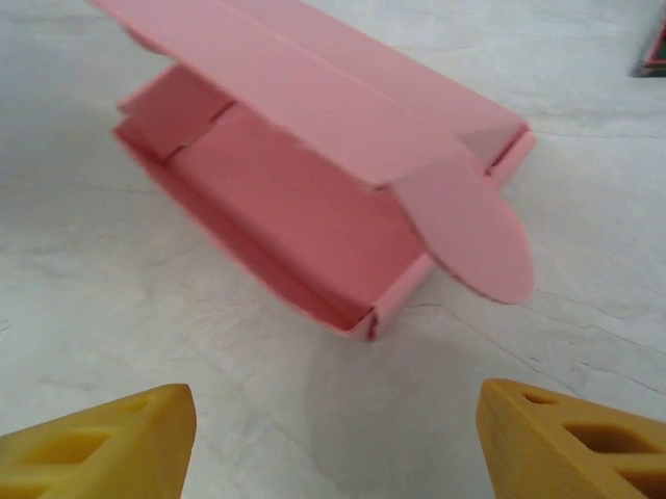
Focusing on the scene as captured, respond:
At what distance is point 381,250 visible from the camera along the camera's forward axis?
191mm

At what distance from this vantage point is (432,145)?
0.258 ft

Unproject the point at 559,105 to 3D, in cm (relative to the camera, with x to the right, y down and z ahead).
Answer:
(12.7, -8.0, 22.2)

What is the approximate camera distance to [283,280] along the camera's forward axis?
0.597ft

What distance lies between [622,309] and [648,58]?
14.7 centimetres

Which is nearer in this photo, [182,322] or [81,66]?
[182,322]

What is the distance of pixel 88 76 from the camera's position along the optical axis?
0.257 m

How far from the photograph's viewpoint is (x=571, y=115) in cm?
21.8

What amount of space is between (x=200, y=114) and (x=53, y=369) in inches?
5.55

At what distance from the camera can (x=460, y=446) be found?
6.13 inches

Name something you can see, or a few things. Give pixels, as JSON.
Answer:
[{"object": "dark scrap", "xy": [654, 57]}]

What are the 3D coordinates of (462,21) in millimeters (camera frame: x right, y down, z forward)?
(85, -145, 255)

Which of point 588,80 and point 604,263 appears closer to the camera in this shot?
point 604,263

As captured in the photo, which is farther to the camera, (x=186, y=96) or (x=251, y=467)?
(x=186, y=96)

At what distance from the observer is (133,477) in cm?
6.8

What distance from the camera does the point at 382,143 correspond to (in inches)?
2.84

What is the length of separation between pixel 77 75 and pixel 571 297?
30.9 cm

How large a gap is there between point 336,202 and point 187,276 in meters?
0.080
